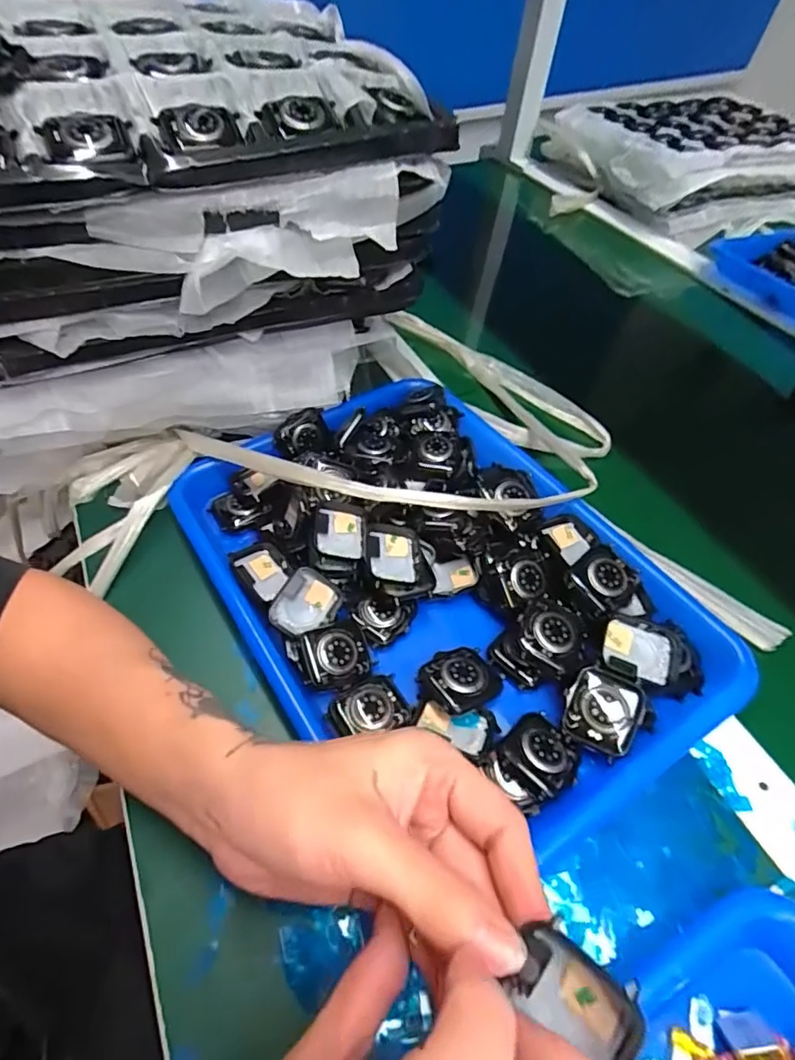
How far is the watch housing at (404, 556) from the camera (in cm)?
34.9
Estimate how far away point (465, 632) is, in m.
0.334
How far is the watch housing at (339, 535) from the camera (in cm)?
36.1
